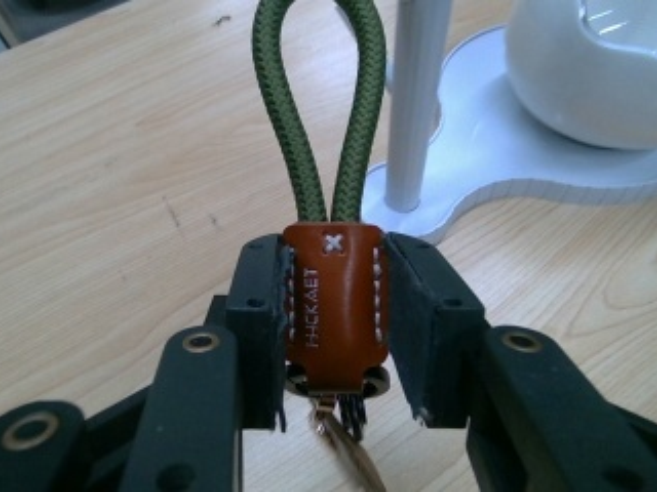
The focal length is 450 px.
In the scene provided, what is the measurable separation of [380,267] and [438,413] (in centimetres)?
3.2

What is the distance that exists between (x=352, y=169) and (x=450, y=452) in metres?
0.152

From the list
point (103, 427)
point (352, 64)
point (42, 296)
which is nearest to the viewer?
point (103, 427)

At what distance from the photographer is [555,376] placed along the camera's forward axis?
0.217 ft

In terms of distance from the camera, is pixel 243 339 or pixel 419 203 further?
pixel 419 203

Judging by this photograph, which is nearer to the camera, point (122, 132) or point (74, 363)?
point (74, 363)

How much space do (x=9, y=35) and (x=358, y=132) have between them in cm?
134.2

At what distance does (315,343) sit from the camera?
0.309 feet

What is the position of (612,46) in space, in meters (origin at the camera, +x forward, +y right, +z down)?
(0.209, 0.126, -0.089)

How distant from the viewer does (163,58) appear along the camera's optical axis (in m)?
0.369

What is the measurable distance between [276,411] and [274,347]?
0.012 meters

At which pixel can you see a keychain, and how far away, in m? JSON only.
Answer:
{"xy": [331, 298], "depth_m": 0.094}

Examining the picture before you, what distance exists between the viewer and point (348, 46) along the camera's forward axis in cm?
36.5

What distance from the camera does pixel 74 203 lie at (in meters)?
0.283

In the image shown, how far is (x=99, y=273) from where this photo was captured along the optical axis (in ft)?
0.829

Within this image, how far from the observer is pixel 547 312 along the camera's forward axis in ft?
0.768

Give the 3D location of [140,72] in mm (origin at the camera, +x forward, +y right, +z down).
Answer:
(358, -157, -145)

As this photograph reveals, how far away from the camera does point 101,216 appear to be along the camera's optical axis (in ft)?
0.906
